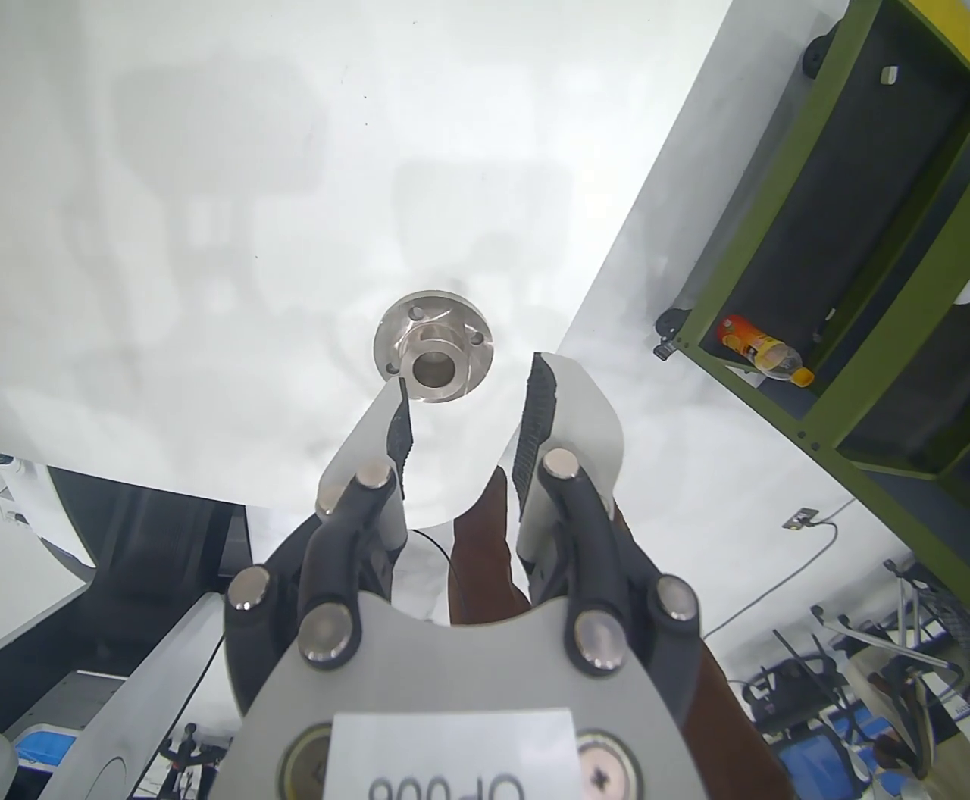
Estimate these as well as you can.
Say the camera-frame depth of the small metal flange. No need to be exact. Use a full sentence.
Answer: From where the picture was taken, the small metal flange is about 16 centimeters away.
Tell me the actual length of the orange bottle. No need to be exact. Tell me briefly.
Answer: Lengthwise, the orange bottle comes in at around 20 centimeters.
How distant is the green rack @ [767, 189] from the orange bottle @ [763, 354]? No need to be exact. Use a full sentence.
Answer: In the real scene, the orange bottle and the green rack are separated by 30 centimeters, point to point.
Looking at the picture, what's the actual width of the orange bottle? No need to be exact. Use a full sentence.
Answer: A gripper closing on the orange bottle needs an opening of about 7 centimeters.
